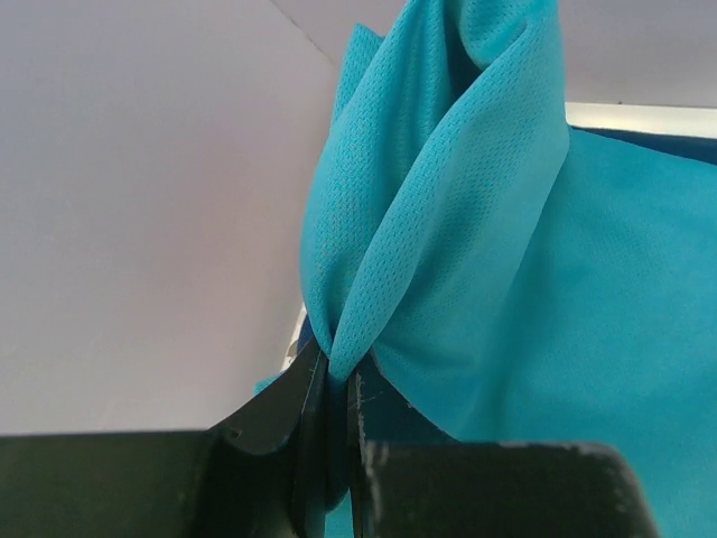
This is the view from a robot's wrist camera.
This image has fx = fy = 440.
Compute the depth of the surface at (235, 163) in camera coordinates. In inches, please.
Approximately 13.0 inches.
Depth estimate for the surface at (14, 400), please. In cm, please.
Approximately 25.0 centimeters.
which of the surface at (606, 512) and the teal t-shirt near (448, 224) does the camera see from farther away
The teal t-shirt near (448, 224).
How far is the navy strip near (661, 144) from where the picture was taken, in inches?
Approximately 9.6 inches.
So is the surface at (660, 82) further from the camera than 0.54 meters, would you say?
No.
